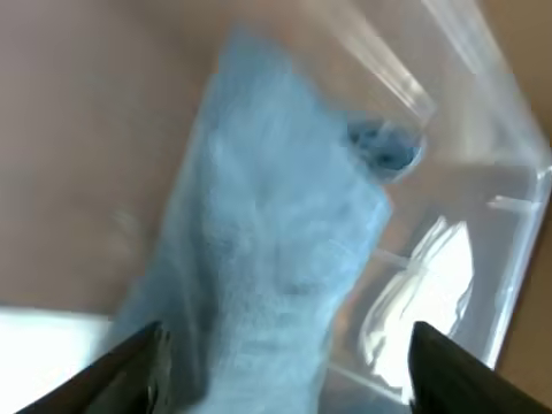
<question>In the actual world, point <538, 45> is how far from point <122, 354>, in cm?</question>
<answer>50.6 centimetres.</answer>
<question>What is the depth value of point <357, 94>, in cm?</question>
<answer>30.8 centimetres.</answer>
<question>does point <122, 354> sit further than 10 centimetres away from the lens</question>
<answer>No.</answer>
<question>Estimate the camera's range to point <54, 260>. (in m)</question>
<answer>0.191 metres.</answer>
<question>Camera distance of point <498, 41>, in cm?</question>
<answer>42.1 centimetres.</answer>
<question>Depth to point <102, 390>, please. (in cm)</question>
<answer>6.4 centimetres.</answer>
